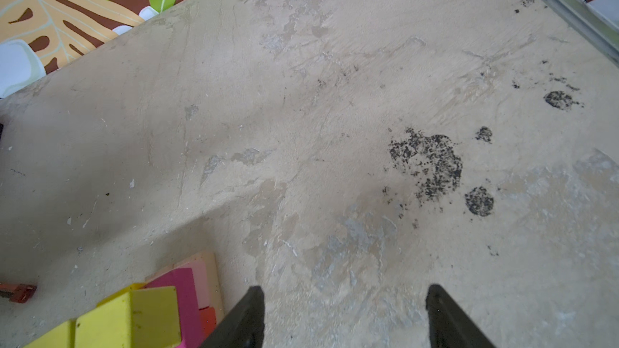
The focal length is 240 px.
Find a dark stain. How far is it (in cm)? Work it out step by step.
Position in the image: (479, 200)
Endpoints: (469, 210), (490, 194)
Size in the image = sqrt((490 - 469)^2 + (210 - 194)^2) = 26 px
Physical size: about 1.8 cm
Depth = focal length * physical size / size in the image = 240 * 1.8 / 26 = 16.6 cm
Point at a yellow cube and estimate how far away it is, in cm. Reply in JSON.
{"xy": [127, 331], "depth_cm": 11.2}
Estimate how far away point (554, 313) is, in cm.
14.0
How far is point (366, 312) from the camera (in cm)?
16.0
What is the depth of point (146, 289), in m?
0.13
